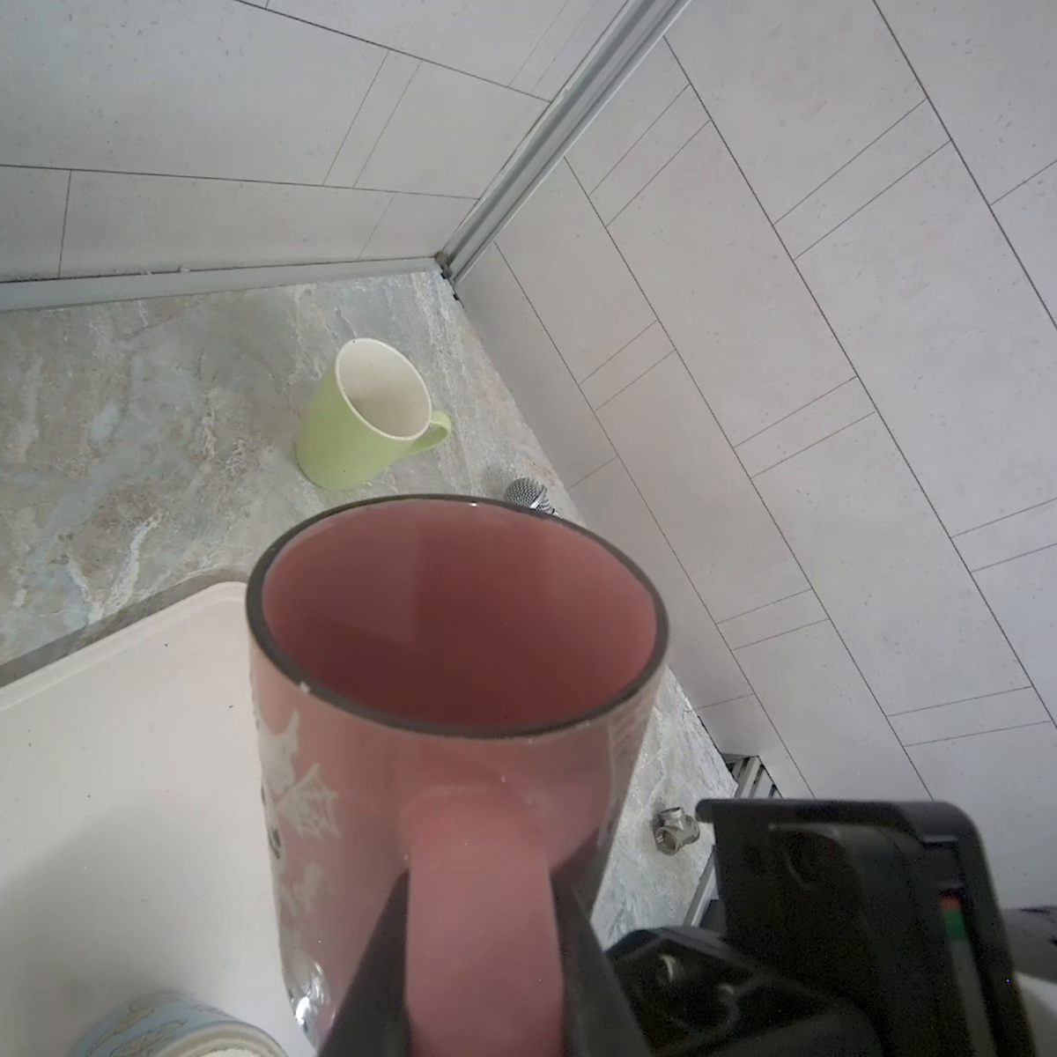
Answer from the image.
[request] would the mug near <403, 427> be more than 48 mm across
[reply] yes
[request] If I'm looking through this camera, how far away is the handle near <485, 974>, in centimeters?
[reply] 6.5 cm or so.
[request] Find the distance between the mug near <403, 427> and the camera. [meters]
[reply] The depth is 0.472 m.
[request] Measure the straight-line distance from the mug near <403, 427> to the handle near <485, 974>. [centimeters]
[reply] Around 43.4 cm, point to point.
